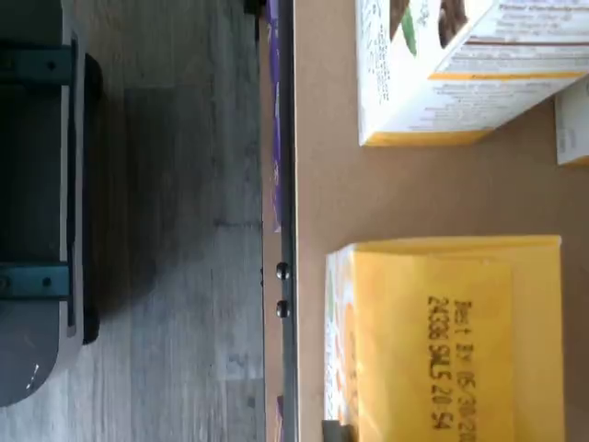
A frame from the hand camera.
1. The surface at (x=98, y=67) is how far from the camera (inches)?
33.4 inches
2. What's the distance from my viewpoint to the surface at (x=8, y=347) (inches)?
23.7 inches
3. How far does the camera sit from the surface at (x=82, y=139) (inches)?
27.7 inches
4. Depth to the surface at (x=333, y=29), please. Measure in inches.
10.2 inches
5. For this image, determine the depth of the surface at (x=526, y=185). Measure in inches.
10.2 inches
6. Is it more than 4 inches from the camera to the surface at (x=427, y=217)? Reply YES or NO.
YES
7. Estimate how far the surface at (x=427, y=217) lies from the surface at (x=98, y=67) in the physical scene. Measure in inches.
29.1 inches
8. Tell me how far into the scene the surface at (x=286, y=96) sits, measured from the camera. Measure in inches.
11.0 inches
